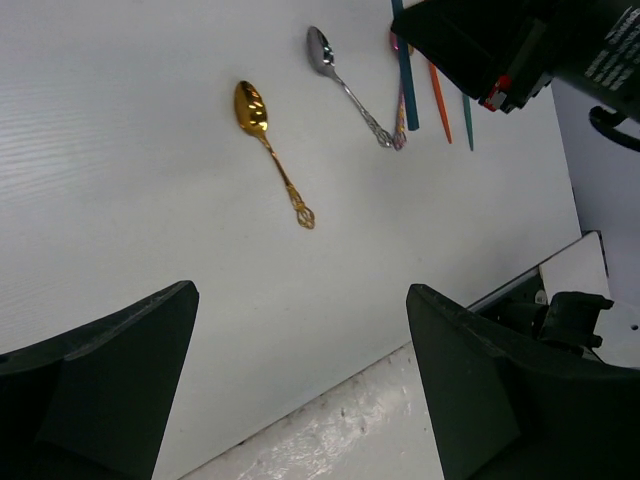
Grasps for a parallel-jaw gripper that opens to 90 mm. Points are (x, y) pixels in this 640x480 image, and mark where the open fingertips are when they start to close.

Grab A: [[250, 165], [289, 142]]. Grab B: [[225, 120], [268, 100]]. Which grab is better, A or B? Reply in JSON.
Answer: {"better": "B", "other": "misses"}

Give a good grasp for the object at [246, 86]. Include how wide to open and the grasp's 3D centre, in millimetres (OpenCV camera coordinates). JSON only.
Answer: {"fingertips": [[226, 121], [268, 102]], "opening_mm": 51, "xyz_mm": [-68, -134, 388]}

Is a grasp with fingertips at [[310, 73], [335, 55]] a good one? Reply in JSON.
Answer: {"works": true}

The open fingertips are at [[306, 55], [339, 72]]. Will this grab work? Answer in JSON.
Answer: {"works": false, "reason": "finger_hits_object"}

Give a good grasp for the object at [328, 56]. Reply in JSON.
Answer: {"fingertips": [[297, 63], [335, 44]]}

